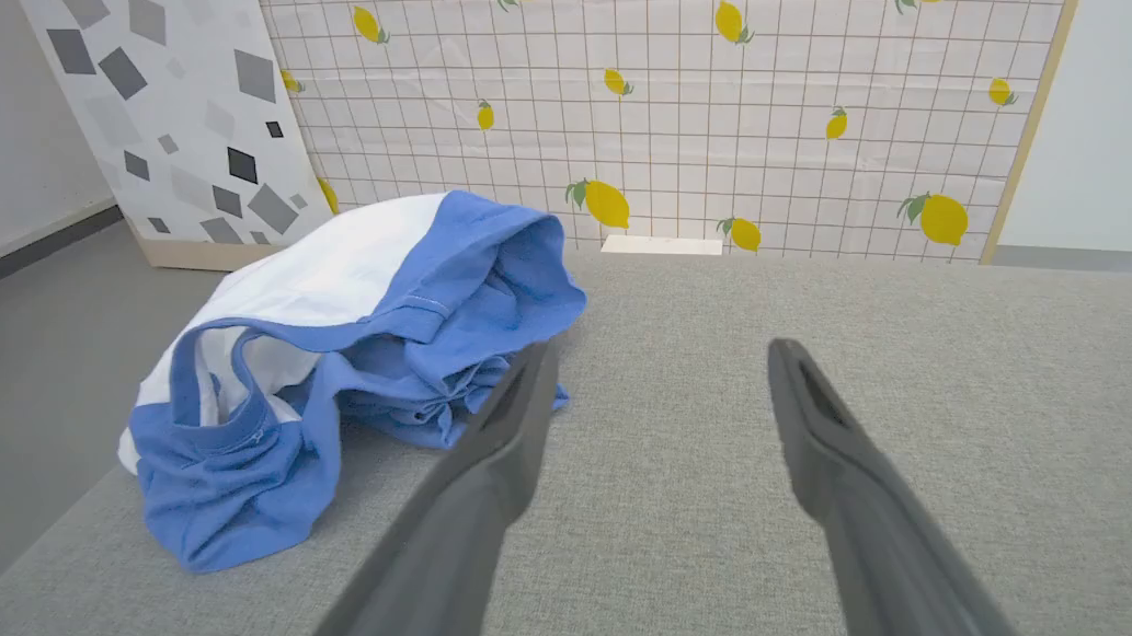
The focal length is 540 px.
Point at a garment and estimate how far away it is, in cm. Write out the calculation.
Pixel: (350, 351)
Edge pixels: (141, 487), (558, 222)
Apparent size = √((558 - 141)² + (487 - 222)²) = 494 px
True size ≈ 25.8 cm
Distance = focal length · true size / apparent size = 540 · 25.8 / 494 = 28.2 cm
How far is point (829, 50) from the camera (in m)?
0.800
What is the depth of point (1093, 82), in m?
0.897
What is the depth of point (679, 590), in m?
0.220
